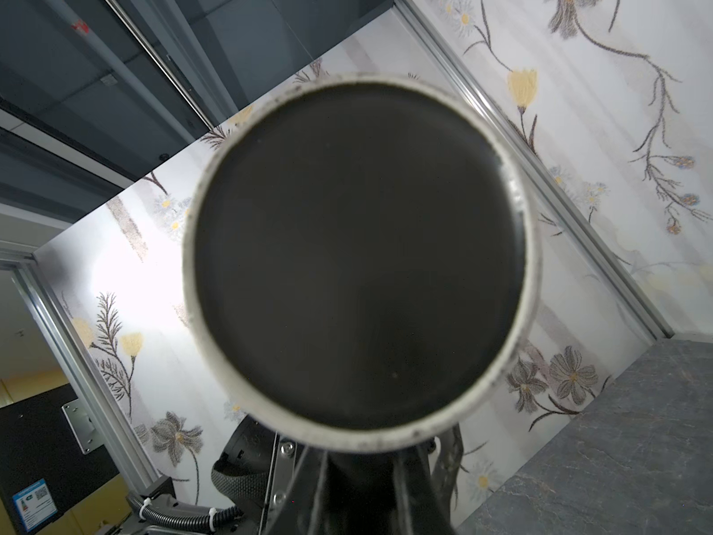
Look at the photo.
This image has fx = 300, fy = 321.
Give an estimate of the distance between the spot at (649,121) and the spot at (605,353). (in millimeters) Just the number. Answer: 426
Does the spot at (620,152) sit beyond the 800 millimetres mark from the camera? (Y/N) Answer: N
Say the depth of the spot at (649,121). (in millimeters) Just the number. Answer: 466
depth from camera for the spot at (605,353)
(in millimeters) Just the number. Answer: 638
